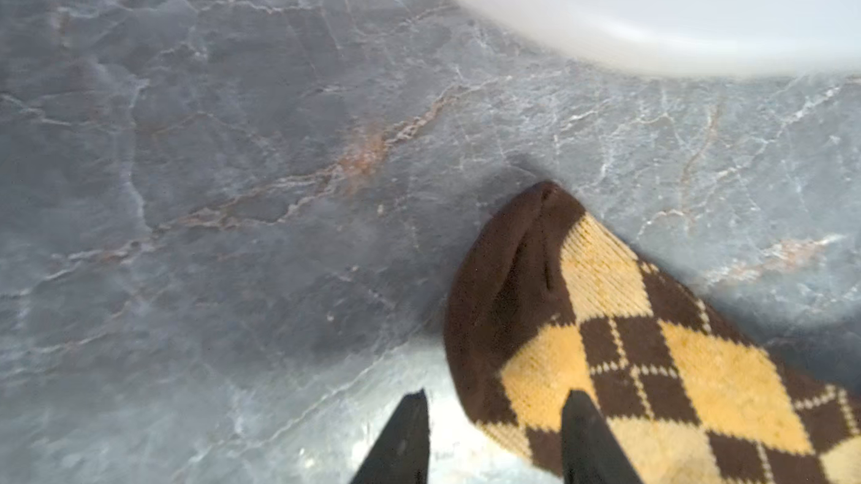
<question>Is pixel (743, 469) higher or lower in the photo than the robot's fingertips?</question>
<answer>lower</answer>
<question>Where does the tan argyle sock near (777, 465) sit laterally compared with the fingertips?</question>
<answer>10.6 centimetres right</answer>
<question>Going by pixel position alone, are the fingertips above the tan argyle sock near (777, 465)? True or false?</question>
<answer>true</answer>
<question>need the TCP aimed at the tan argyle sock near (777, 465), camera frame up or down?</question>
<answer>down</answer>
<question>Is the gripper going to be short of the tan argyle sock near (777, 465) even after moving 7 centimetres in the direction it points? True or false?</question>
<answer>false</answer>
